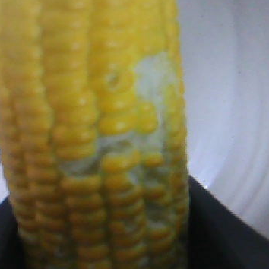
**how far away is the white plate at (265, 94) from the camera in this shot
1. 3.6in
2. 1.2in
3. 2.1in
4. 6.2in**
4.

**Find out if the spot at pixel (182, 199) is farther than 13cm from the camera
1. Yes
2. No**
2.

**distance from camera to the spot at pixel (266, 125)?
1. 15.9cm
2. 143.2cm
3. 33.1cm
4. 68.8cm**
1.

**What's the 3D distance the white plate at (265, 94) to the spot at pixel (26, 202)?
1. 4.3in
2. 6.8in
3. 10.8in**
1.

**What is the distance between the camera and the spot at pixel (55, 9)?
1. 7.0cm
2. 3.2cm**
1.

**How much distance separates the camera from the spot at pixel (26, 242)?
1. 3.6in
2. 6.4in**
1.

